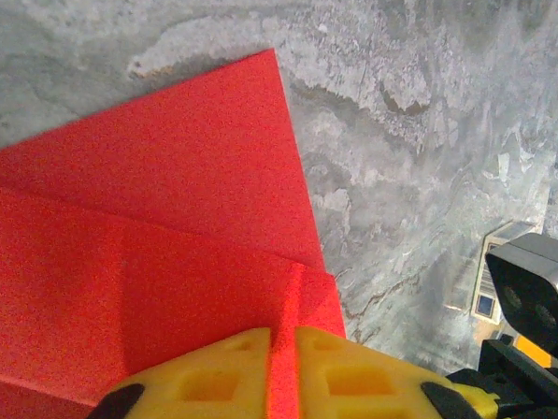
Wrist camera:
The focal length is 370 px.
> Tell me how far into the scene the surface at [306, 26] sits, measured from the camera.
approximately 8.6 cm
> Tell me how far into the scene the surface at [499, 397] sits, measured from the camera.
approximately 15.7 cm
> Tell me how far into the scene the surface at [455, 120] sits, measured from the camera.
approximately 16.8 cm
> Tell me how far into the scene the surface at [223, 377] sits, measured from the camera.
approximately 7.0 cm
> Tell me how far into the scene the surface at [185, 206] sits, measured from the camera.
approximately 7.0 cm
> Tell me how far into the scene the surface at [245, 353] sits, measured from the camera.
approximately 7.4 cm
